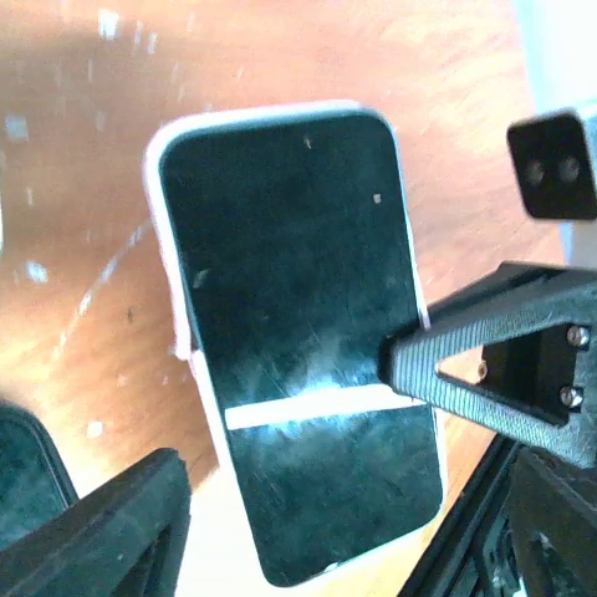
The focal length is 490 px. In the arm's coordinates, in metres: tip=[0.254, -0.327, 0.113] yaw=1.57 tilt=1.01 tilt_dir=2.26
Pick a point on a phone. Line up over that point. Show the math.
Phone: pixel (297, 336)
Where the gripper would land: (98, 431)
Error right in the picture ≈ 0.027 m
Error up in the picture ≈ 0.031 m
Picture right, in the arm's axes = (cos(yaw), sin(yaw)) = (cos(1.57), sin(1.57)) = (0.001, 1.000)
Picture up, in the arm's axes = (-sin(yaw), cos(yaw)) = (-1.000, 0.001)
Move = error right · picture right + error up · picture up = 0.027 · (0.001, 1.000) + 0.031 · (-1.000, 0.001) = (-0.031, 0.027) m
Target = tip + move = (0.254, -0.327) + (-0.031, 0.027) = (0.223, -0.300) m
Distance to move = √((-0.031)² + 0.027²) = 0.041 m
Lined up before the move (within 0.02 m)? 0.041 ≥ 0.02, so no
